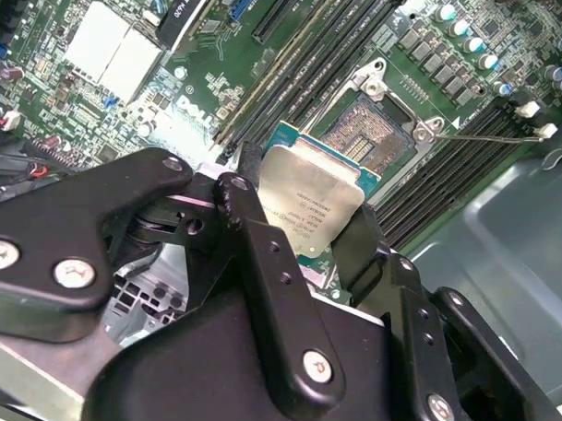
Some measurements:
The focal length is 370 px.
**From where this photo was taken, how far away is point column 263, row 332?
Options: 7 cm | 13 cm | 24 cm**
7 cm

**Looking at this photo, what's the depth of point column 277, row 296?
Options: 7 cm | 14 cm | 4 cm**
7 cm

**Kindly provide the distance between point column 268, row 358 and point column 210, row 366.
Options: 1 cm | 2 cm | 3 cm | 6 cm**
1 cm

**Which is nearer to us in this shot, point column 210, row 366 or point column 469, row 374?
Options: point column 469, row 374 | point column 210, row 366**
point column 210, row 366

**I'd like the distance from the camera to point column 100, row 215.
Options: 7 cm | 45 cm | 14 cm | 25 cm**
7 cm

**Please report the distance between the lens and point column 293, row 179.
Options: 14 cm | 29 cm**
14 cm

